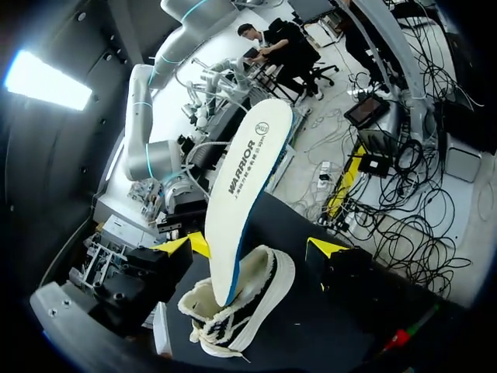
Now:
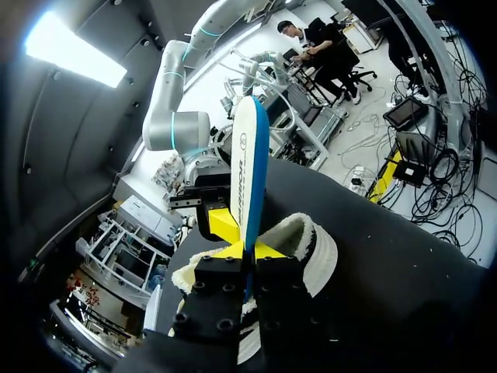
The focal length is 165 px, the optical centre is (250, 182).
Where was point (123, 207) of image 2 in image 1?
[105, 228]
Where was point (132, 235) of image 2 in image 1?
[119, 255]
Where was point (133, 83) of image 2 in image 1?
[99, 100]
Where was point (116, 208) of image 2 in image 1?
[98, 231]
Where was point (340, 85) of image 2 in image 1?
[302, 82]
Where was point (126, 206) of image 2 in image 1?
[108, 227]
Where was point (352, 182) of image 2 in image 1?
[320, 178]
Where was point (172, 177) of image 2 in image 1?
[146, 191]
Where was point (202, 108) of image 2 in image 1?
[168, 117]
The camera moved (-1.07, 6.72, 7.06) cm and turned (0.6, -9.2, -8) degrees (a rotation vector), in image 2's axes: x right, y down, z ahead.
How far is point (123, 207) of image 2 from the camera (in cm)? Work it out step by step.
Same point in image 1: (105, 228)
Lens distortion: too large to triangulate
Depth by eye ≈ 309.0 cm
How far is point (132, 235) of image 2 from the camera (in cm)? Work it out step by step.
Same point in image 1: (119, 255)
Lens distortion: too large to triangulate
Depth by eye ≈ 273.8 cm
